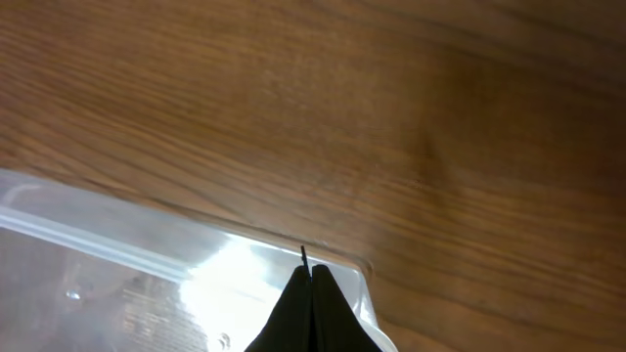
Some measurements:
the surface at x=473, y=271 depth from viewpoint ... 19.8 cm
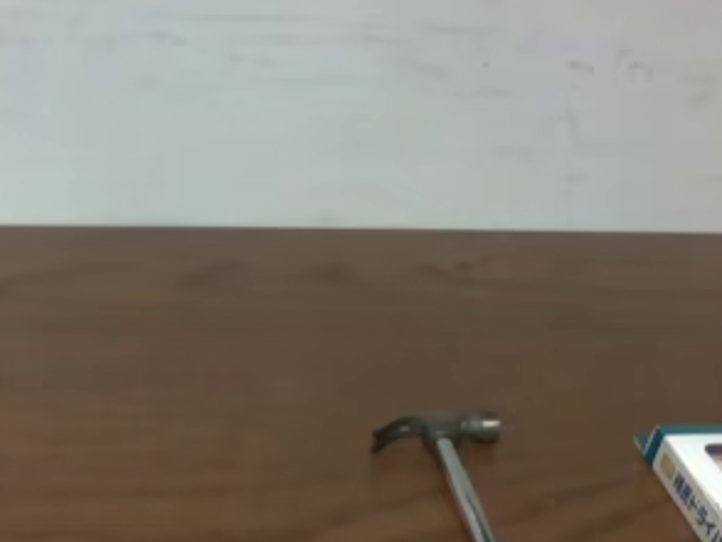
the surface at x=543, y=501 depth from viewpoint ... 37.0 cm
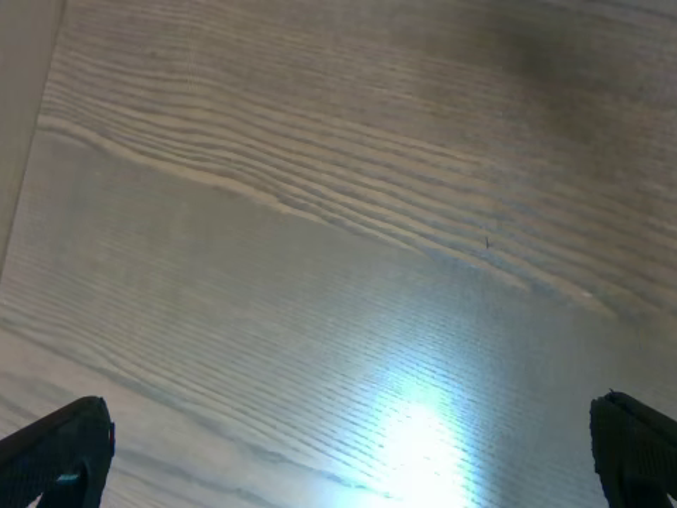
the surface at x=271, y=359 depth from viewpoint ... 37.5 cm
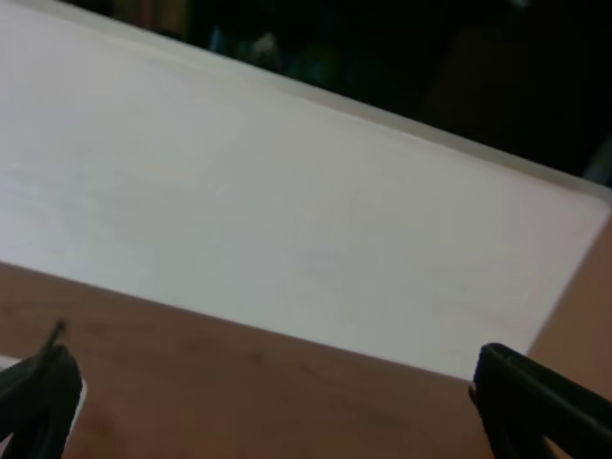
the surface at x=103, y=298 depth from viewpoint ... 58.8 cm
